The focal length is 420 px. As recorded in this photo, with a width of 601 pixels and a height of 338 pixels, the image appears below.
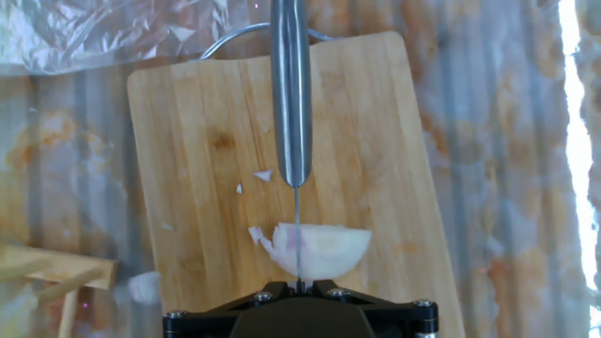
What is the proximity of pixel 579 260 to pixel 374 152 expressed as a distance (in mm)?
210

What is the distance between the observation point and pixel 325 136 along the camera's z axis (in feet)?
1.167

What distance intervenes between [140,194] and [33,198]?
8.8 cm

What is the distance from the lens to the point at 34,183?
35.8 cm

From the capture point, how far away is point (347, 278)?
0.349m

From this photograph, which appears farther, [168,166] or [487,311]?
[487,311]

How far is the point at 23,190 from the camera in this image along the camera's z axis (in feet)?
1.172

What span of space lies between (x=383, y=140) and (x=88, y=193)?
253 millimetres

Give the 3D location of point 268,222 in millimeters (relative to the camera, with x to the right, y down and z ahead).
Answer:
(-30, 40, 349)

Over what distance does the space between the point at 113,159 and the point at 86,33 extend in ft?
0.348

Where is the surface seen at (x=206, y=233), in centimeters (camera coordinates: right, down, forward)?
(-8.0, 4.8, 34.6)

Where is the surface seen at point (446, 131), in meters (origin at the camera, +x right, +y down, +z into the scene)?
(0.127, -0.038, 0.379)

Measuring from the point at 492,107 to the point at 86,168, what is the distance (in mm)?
358

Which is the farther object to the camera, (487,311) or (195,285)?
(487,311)

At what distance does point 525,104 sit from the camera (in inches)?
15.13

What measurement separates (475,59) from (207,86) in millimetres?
240

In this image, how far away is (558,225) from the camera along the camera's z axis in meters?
0.379

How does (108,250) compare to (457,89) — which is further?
(457,89)

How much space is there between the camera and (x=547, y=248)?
1.239ft

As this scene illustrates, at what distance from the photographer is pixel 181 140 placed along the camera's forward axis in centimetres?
35.0

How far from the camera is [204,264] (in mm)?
344
